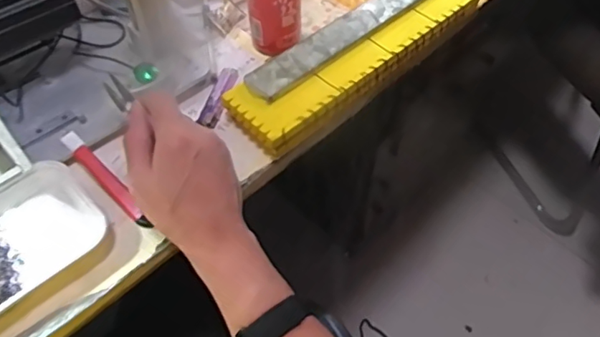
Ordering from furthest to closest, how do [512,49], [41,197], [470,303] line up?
[470,303] > [512,49] > [41,197]

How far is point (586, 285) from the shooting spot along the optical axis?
1.264 metres

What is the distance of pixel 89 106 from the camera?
0.575 m

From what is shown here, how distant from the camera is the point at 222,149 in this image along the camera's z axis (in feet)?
1.622

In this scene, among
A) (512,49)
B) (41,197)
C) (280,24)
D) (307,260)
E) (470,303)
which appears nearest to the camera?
(41,197)

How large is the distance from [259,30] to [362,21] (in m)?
0.119

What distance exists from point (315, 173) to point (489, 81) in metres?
0.581

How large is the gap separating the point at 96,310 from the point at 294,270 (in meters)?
0.323

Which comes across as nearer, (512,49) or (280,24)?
(280,24)

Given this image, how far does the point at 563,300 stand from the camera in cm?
125.8

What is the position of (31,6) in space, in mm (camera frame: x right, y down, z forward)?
(-260, -161, 534)

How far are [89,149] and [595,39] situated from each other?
90.0 cm

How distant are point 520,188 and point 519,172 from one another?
42 millimetres

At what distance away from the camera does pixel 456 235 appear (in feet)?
4.439

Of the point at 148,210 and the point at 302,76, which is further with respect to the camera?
the point at 302,76

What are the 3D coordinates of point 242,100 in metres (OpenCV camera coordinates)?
(-0.056, -0.070, 0.543)

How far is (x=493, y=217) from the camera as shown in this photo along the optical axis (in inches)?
54.05

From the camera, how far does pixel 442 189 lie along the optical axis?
55.12 inches

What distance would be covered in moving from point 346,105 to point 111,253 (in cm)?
27.2

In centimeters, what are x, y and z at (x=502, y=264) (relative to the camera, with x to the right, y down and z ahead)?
(50.2, 23.3, 131.4)

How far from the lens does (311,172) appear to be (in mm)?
690

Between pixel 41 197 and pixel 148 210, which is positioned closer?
pixel 148 210

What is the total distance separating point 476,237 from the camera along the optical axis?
1348mm
